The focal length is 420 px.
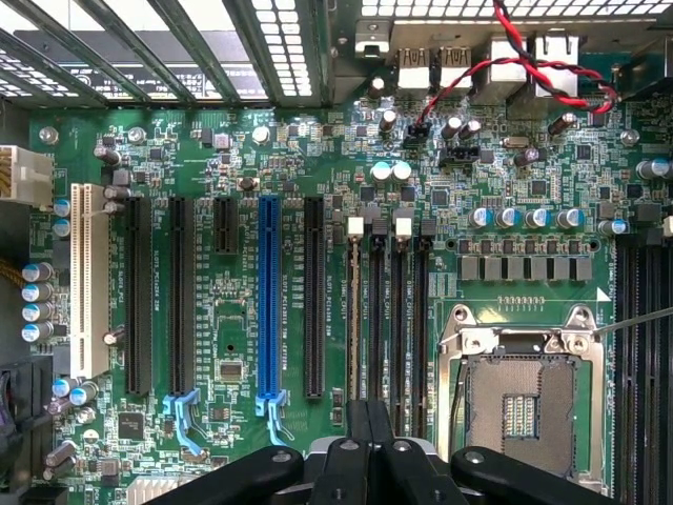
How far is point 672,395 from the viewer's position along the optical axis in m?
0.19

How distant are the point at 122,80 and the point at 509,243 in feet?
0.60

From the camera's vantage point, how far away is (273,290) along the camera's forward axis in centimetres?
18.9

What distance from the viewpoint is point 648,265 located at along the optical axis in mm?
188

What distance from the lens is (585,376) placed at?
0.19 meters

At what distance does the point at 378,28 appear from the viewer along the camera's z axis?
162 mm

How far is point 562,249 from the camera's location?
192 millimetres

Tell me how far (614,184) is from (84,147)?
251 millimetres

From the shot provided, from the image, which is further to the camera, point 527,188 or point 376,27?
point 527,188

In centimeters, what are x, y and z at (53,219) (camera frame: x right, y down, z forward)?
(-13.4, -1.8, 19.5)

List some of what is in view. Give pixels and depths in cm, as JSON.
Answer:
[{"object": "open CPU socket", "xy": [522, 405], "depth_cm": 19.2}]

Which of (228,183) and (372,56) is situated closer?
(372,56)

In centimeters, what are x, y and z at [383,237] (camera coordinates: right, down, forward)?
(2.0, -0.9, 17.9)

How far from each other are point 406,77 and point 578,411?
0.17 m

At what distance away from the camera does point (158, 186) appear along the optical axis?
0.639 ft

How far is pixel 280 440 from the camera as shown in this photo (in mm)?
194

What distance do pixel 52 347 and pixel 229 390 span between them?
0.09 meters
